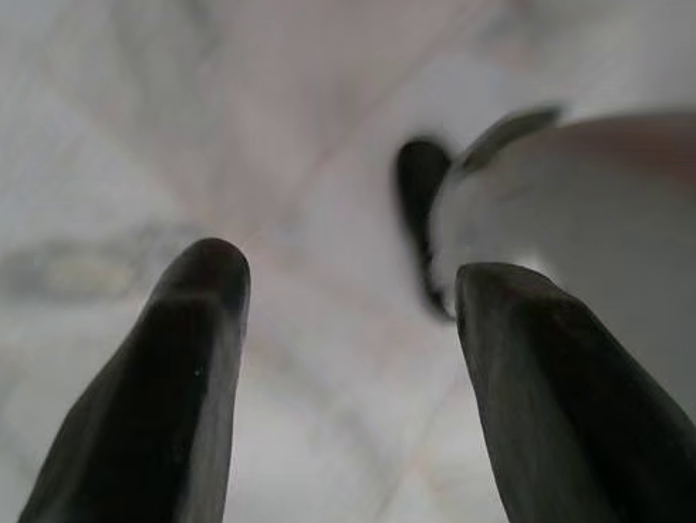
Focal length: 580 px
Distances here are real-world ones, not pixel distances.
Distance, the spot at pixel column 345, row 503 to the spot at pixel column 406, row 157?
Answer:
40.7 cm
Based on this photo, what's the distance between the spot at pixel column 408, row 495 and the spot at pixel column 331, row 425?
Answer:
12.1 cm
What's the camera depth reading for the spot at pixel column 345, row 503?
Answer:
68.7 cm
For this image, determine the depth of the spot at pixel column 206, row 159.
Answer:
62.6 cm
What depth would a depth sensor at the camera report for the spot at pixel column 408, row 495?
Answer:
68.1 cm
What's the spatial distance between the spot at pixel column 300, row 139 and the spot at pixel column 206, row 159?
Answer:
10.7 cm
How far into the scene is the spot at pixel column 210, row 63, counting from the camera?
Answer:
60.8 cm
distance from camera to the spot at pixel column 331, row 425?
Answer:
67.0 cm
